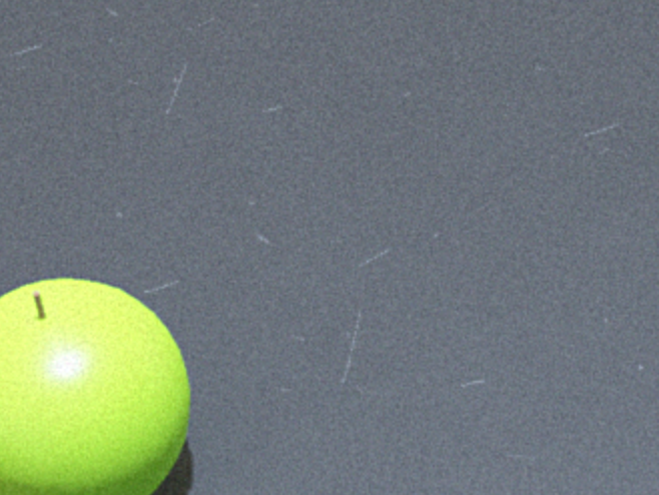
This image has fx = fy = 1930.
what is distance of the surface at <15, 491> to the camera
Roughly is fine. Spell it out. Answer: fifty-nine centimetres
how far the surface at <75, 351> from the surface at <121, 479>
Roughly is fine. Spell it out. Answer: four centimetres
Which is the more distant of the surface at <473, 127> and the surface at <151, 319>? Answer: the surface at <473, 127>
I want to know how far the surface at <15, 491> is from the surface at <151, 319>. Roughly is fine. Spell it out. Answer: seven centimetres
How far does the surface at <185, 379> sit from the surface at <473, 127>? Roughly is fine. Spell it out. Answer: twenty-one centimetres
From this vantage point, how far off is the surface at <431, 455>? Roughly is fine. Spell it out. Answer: sixty-four centimetres
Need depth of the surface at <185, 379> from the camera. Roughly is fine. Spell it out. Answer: sixty-one centimetres
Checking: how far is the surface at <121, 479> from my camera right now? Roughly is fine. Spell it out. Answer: fifty-nine centimetres
